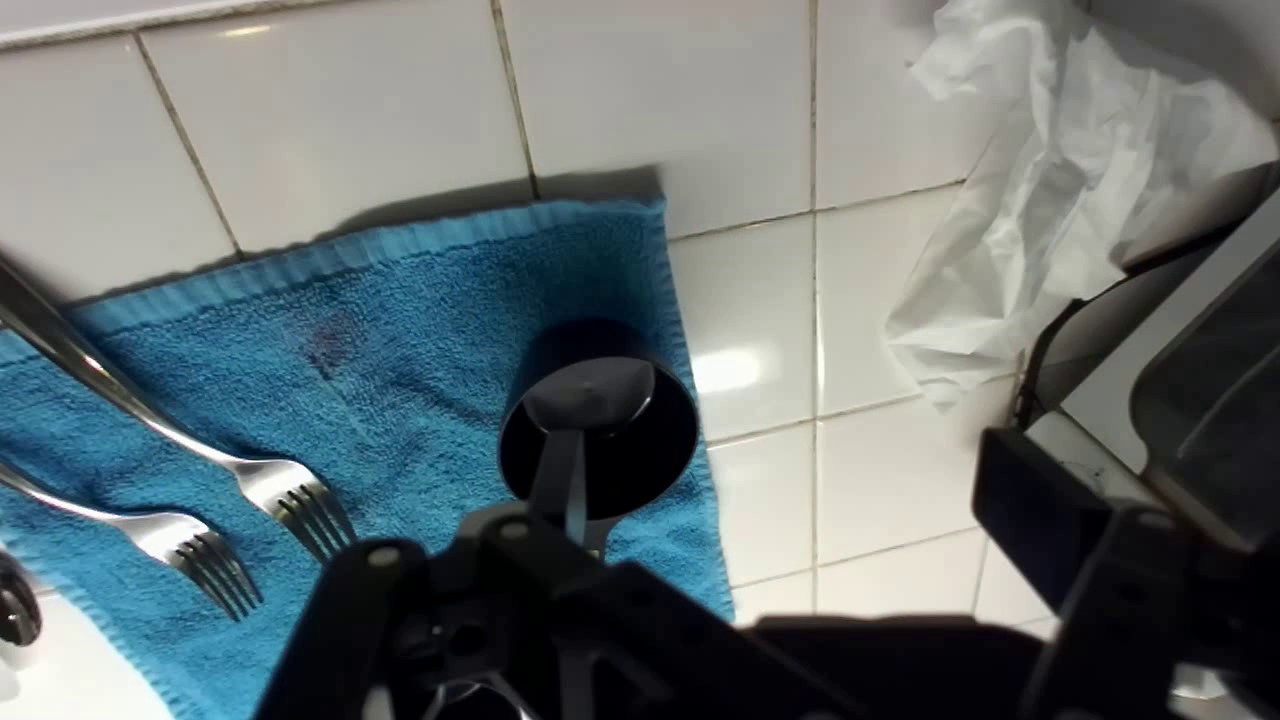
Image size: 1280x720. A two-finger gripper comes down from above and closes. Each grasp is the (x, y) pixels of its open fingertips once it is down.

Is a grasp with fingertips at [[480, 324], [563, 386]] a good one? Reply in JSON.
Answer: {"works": true}

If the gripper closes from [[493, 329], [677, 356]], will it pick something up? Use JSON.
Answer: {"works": false, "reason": "blocked"}

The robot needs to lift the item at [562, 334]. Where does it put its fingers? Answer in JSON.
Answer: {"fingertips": [[471, 421], [656, 311]]}

